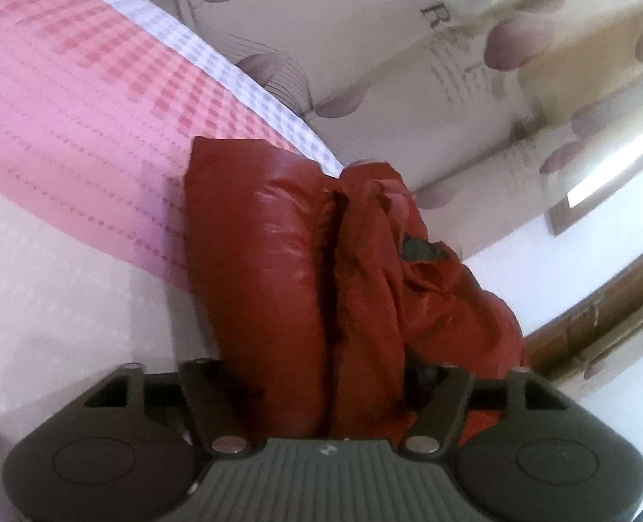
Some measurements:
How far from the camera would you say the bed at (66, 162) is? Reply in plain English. Around 11.9 cm.
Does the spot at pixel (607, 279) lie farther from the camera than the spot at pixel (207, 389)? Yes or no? Yes
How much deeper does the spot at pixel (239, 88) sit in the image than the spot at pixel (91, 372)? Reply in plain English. Roughly 27.9 cm farther from the camera.
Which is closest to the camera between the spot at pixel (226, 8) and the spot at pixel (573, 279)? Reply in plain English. The spot at pixel (226, 8) is nearer.
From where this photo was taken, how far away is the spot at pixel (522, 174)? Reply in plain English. It's 54.6 cm away.
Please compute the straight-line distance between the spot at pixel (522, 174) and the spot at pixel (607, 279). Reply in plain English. That's roughly 77.0 cm.
